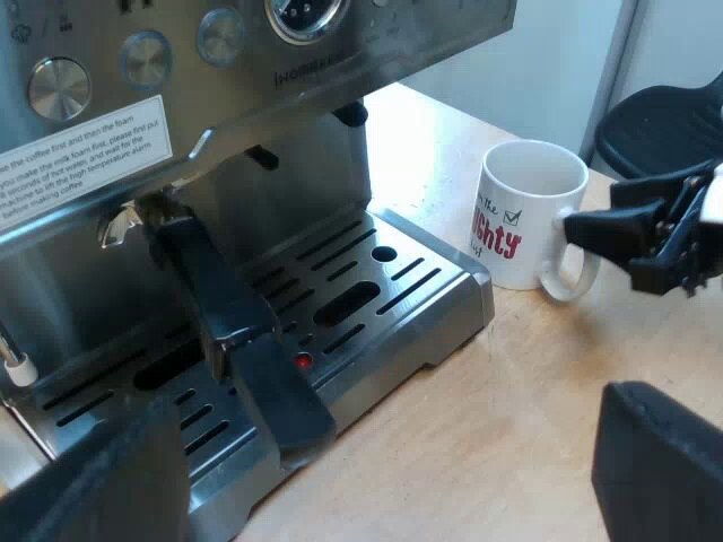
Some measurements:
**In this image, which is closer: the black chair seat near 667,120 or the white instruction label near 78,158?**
The closer one is the white instruction label.

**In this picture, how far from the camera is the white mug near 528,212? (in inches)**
I'd say 19.7 in.

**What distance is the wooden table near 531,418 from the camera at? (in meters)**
Estimated at 0.461 m.

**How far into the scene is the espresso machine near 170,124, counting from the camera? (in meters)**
Roughly 0.237 m from the viewpoint.

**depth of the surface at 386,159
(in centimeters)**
The depth is 69.0 cm.

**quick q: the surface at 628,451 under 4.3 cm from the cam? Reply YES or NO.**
NO.

